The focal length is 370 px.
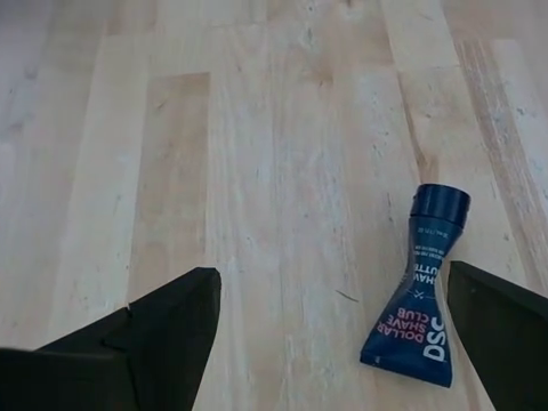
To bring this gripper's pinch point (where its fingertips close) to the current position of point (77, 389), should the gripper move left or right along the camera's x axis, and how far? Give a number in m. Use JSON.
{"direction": "left", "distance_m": 0.043}

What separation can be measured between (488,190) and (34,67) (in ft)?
1.179

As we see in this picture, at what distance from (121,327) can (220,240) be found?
16.9cm

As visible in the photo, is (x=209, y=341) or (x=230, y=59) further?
(x=230, y=59)

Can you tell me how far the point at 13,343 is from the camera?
8.99 inches

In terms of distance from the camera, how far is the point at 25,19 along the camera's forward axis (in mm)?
340

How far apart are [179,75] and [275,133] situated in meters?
0.095

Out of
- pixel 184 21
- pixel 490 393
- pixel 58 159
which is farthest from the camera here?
pixel 184 21

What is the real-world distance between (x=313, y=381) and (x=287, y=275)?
2.38 inches

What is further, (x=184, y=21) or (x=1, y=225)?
(x=184, y=21)

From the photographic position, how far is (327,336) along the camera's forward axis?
206mm

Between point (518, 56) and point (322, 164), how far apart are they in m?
0.172

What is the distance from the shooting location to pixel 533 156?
231 mm

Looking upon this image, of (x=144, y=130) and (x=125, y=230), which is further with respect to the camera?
(x=144, y=130)

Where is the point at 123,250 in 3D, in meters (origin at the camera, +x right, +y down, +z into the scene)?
(-0.095, 0.029, 0.242)

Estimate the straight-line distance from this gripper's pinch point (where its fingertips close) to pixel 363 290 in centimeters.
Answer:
11.5

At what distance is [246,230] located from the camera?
237mm

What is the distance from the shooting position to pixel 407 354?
18.5cm

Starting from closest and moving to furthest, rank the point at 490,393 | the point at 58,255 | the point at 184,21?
the point at 490,393 → the point at 58,255 → the point at 184,21

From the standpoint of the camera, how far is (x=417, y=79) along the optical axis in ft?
0.871

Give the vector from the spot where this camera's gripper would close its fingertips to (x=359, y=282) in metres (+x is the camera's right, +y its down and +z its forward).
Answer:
(0.033, 0.025, 0.107)

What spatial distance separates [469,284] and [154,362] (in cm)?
7.5

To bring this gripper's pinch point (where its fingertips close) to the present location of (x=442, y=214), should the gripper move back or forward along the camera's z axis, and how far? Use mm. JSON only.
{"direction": "forward", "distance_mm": 77}

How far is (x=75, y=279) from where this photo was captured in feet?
0.784

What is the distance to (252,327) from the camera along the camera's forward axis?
21.4 centimetres

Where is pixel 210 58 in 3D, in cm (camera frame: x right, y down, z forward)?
(-5.0, -11.6, 29.7)

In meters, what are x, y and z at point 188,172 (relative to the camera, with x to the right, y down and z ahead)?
(-0.058, -0.022, 0.258)
